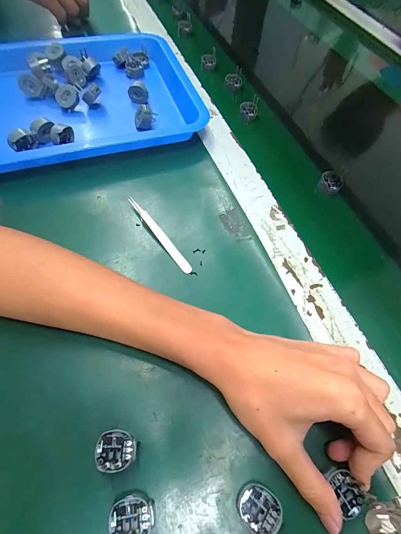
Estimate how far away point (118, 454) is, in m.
0.201
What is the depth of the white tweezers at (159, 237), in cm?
30.3
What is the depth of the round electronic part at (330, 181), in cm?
36.7
